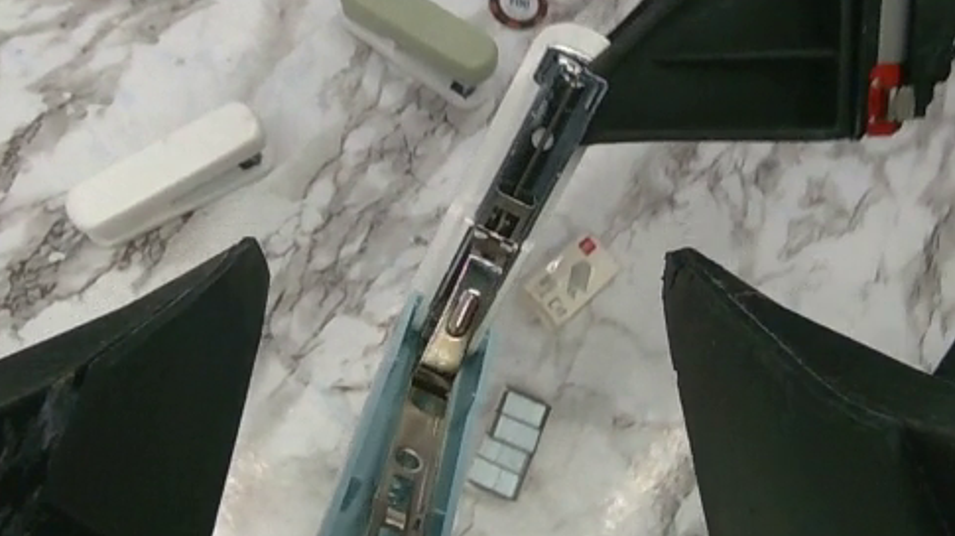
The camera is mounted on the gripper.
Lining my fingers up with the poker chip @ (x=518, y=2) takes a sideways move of 2 cm right.
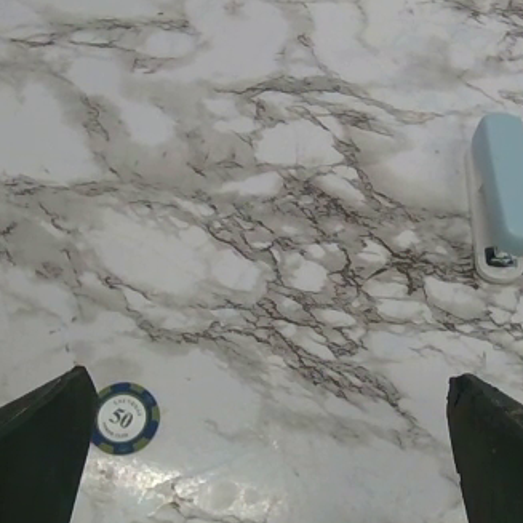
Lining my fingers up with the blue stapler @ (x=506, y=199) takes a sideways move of 13 cm right.
